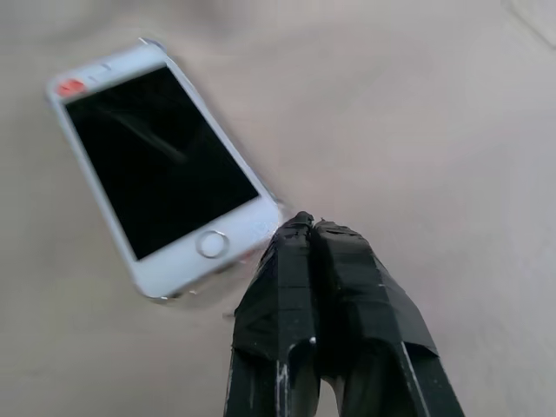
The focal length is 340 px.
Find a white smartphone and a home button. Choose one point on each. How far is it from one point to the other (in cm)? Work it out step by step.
White smartphone: at (213, 208), depth ≈ 14.1 cm
Home button: at (213, 243), depth ≈ 13.5 cm
Difference across the image ≈ 1.4 cm
Depth difference = 14.1 - 13.5 = 0.6 cm
Total distance = sqrt(difference across the image^2 + depth difference^2) = sqrt(1.4^2 + 0.6^2) = 1.5 cm
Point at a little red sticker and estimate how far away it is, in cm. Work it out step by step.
Pixel: (70, 87)
Opposite edges: (58, 91), (82, 83)
Apparent size = sqrt((82 - 58)^2 + (91 - 83)^2) = 25 px
Actual size ≈ 1.3 cm
Distance from the camera = focal length * actual size / apparent size = 340 * 1.3 / 25 = 17.7 cm
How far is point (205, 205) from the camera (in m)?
0.14
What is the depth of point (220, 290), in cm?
13.2
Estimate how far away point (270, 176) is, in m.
0.15
